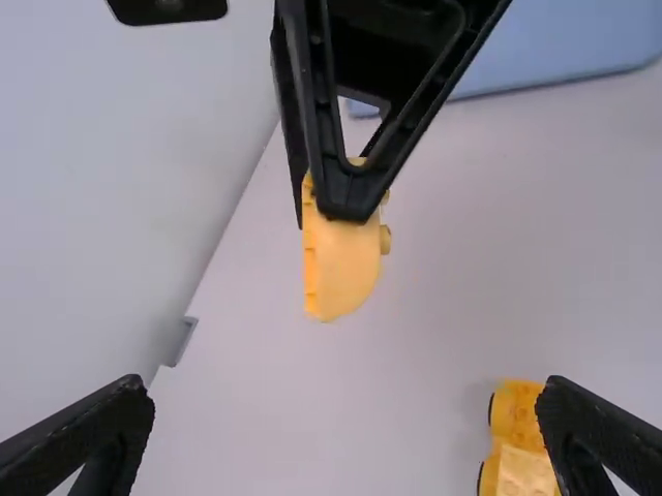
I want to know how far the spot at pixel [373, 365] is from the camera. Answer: 36.8 centimeters.
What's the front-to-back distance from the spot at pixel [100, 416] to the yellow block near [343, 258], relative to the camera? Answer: 3.6 centimeters.
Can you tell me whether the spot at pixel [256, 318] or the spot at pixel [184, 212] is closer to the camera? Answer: The spot at pixel [256, 318].
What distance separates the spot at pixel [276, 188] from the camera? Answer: 58.1 centimeters.
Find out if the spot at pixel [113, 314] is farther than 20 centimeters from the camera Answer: Yes.
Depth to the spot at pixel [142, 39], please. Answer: 49.5 centimeters.
